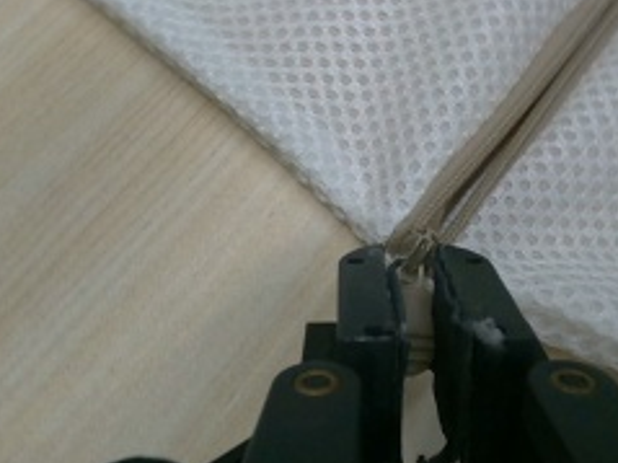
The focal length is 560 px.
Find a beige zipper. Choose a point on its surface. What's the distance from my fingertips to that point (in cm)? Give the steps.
Where the fingertips would meet: at (412, 290), depth ≈ 11.4 cm
Beige zipper: at (438, 218), depth ≈ 15.0 cm
Ahead = object depth − fingertip depth = 15.0 − 11.4 = 3.6 cm
Right of the fingertips ≈ 1.0 cm
Down from the fingertips ≈ -1.7 cm
Straight-line distance = √(ahead² + right² + down²) = √(3.6² + 1.0² + (-1.7)²) = 4.1 cm
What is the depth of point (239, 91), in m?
0.16
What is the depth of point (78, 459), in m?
0.14
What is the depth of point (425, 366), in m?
0.11
